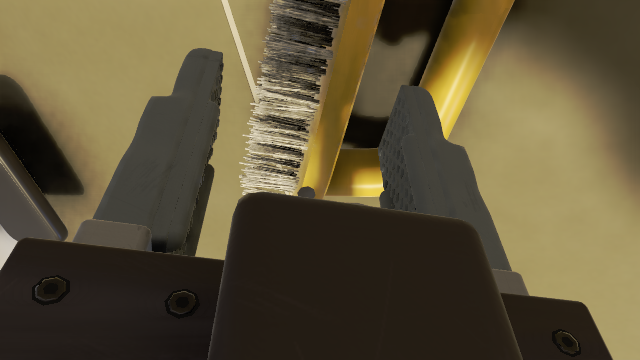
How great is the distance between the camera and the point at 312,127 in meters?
0.180

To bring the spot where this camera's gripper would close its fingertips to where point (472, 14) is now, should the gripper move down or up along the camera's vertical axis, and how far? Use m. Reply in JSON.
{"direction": "up", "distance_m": 0.033}

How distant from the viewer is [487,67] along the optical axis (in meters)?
0.199

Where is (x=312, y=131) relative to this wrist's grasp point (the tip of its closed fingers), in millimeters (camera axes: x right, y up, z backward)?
(2, -7, -21)

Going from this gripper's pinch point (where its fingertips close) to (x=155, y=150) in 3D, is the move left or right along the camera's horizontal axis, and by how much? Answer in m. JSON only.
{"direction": "left", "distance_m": 0.032}

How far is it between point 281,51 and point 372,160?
0.076 metres

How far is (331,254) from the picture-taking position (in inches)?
2.01

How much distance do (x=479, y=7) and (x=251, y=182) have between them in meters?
0.111

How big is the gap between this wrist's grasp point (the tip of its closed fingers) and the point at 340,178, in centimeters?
6.0

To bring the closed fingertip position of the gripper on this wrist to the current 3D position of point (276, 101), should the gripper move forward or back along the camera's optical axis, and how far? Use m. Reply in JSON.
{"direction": "forward", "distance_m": 0.030}

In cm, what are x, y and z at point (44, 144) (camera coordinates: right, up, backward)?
(-18.8, 2.4, -32.0)

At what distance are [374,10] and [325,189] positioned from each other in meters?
0.072

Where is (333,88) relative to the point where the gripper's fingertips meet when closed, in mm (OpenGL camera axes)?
(9, 7, -7)

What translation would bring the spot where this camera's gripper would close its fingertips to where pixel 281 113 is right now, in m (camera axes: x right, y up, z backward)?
(-0.010, 0.000, -0.022)

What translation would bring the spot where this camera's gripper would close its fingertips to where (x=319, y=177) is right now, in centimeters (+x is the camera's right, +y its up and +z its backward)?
(0.4, -2.4, -2.8)

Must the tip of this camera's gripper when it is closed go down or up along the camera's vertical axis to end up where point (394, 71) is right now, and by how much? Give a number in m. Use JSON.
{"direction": "up", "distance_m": 0.024}

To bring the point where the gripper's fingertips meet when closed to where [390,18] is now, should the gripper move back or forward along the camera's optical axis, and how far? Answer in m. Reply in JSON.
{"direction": "forward", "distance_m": 0.042}

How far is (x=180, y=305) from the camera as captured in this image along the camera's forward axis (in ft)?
0.219

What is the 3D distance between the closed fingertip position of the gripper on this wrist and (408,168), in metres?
0.048

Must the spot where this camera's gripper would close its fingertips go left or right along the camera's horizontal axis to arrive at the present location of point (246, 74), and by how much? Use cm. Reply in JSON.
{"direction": "left", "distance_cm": 3.3}
